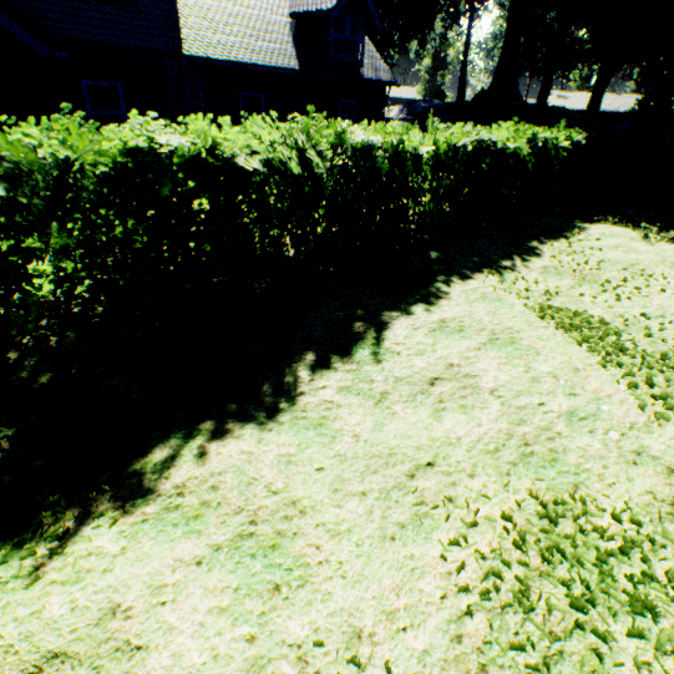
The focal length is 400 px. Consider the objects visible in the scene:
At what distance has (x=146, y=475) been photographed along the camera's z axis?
366cm

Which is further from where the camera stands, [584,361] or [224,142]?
[224,142]

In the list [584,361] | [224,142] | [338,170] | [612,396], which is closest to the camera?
[612,396]

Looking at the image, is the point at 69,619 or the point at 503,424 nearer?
the point at 69,619

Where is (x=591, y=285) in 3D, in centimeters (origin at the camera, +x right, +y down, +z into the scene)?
(516, -103, 774)

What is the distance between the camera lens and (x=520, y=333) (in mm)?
5622

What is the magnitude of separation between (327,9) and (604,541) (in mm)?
18940

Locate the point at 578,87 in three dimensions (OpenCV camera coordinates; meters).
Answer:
(45.69, -46.82, 71.67)

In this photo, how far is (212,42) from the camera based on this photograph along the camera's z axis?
13540mm

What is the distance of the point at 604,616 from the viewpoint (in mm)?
2630

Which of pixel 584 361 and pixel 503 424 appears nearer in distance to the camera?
pixel 503 424

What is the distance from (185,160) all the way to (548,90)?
32.3 metres

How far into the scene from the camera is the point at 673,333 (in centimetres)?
597

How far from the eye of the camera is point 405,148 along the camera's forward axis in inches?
286

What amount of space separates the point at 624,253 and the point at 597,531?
8481 mm

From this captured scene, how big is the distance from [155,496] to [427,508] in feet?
7.66

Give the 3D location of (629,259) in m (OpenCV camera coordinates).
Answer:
(6.78, -1.78, 8.78)

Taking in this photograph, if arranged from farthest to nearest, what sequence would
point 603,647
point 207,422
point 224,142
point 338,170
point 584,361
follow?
point 338,170 → point 224,142 → point 584,361 → point 207,422 → point 603,647

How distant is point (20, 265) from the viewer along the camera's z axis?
414 centimetres

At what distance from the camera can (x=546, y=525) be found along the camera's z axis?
129 inches

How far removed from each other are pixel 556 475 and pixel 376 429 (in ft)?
5.85

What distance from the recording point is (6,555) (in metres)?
3.09

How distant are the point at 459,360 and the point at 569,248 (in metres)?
6.31
